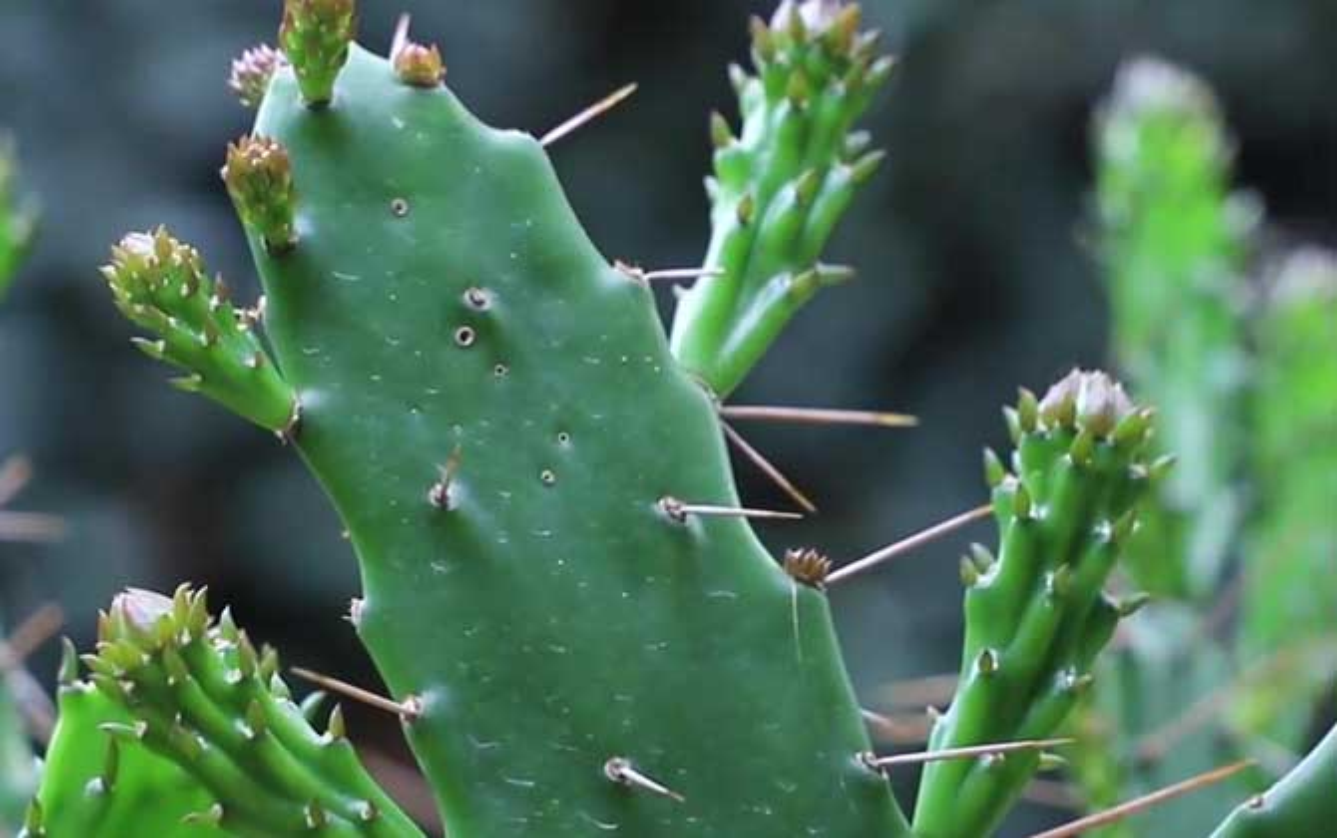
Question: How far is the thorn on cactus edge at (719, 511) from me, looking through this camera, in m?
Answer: 0.496

